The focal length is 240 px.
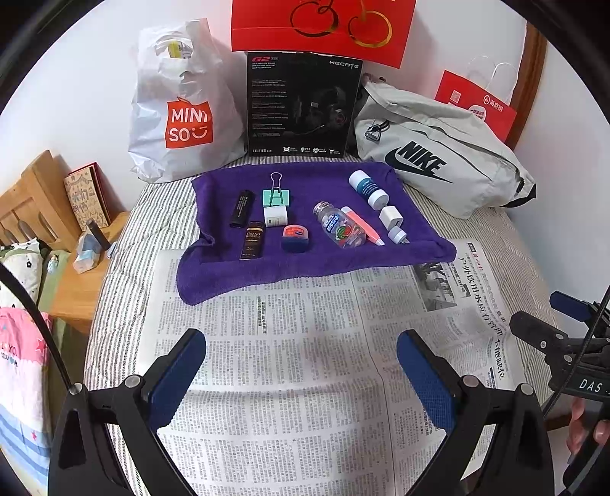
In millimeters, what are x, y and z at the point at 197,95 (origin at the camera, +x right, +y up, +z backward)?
(-154, 251, -253)

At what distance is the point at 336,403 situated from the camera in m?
0.20

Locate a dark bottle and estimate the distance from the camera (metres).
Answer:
(252,240), 0.307 metres

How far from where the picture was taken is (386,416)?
0.640 ft

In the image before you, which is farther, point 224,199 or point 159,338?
point 224,199

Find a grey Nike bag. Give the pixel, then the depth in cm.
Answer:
(439,160), 35.5 cm

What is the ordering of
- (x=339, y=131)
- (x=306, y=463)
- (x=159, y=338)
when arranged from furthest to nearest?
(x=339, y=131) → (x=159, y=338) → (x=306, y=463)

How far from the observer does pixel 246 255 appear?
292mm

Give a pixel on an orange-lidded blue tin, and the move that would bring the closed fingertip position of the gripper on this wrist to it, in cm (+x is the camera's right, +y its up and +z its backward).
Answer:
(294, 238), offset (-0.9, 7.0, -17.3)

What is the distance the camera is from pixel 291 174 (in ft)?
1.28

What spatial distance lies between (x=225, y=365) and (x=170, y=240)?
0.21m

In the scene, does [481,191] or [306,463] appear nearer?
[306,463]

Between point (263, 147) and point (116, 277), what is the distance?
37.3 centimetres

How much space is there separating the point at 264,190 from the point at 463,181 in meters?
0.36

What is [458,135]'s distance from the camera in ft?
1.06

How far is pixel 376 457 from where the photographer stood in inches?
6.66

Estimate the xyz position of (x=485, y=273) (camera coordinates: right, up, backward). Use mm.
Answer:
(318, -15, -315)

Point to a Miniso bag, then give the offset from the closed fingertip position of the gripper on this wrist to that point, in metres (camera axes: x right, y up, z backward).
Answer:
[178,115], offset (-0.200, 0.280, -0.155)

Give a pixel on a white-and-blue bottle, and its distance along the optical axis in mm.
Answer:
[367,189], 366 mm

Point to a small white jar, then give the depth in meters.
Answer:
(275, 217), 0.319 meters

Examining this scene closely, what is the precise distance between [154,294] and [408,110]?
53.0cm

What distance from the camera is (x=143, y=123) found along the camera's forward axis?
0.29m

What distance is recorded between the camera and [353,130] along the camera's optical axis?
457 millimetres
